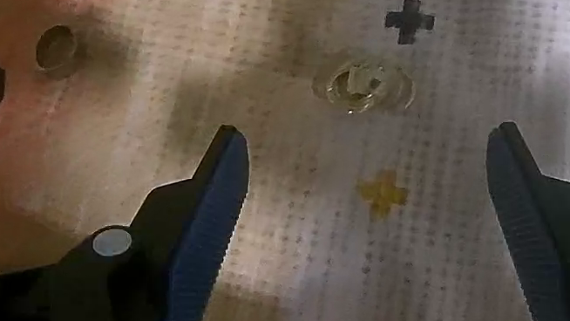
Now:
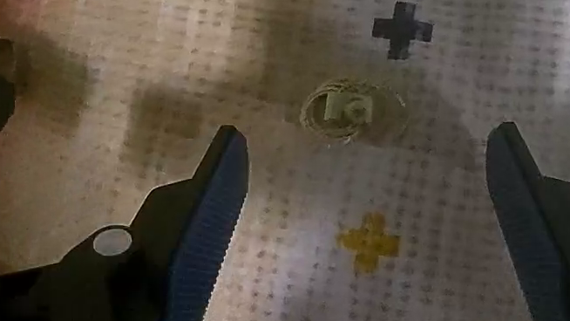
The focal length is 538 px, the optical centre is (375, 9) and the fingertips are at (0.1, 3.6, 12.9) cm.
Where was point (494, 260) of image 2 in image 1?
[487, 209]
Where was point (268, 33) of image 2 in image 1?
[298, 23]
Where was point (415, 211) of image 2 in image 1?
[420, 166]
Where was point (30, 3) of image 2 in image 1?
out of view
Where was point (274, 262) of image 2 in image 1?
[301, 211]
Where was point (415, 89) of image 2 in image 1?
[421, 68]
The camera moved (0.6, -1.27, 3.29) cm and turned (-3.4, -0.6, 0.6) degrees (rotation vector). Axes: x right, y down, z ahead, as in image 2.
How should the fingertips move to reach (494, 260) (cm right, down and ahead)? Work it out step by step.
In image 1: (487, 209)
Lens distortion: too large to triangulate
Depth ≈ 12.1 cm
Right of the camera ≈ 3.0 cm
Down from the camera ≈ 6.2 cm
Offset = (right, down, depth) - fingertips = (3.0, 6.2, 12.1) - (0.1, 3.6, 12.9) = (2.9, 2.6, -0.8) cm
Is that point where the fingertips would close? no
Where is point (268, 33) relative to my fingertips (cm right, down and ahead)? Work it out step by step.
In image 1: (298, 23)
Lens distortion: small
Corrected for the turn = (298, 23) rotated by (3.4, 0.6, -0.6) degrees = (304, -8)
Disparity in y = -8 - 33 = -41 px
Pixels from centre = -8 - 9 = -17 px
Depth = (focal length · move down - pixels from centre · move ahead) / disparity = (538 · (-1.27) - (-17) · 3.29) / (-41) = (-683.26 - (-55.93)) / (-41) = -627.33 / (-41) = 15.3 cm
Right of the camera = (x - centre x) · depth / focal length = (268 - 375) · 15.3 / 538 = -3.0 cm
Down from the camera = (y - centre y) · depth / focal length = (33 - 9) · 15.3 / 538 = 0.7 cm
Offset = (right, down, depth) - fingertips = (-3.0, 0.7, 15.3) - (0.1, 3.6, 12.9) = (-3.1, -2.9, 2.4) cm
Is that point where the fingertips would close? no
